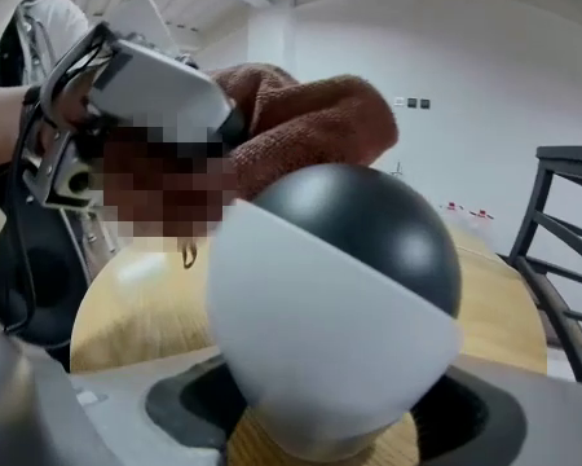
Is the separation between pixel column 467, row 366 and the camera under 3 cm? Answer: No
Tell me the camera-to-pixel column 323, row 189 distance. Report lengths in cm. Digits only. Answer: 6.5
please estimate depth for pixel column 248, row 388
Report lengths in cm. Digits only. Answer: 6.8
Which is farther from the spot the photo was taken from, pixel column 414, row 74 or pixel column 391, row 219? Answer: pixel column 414, row 74
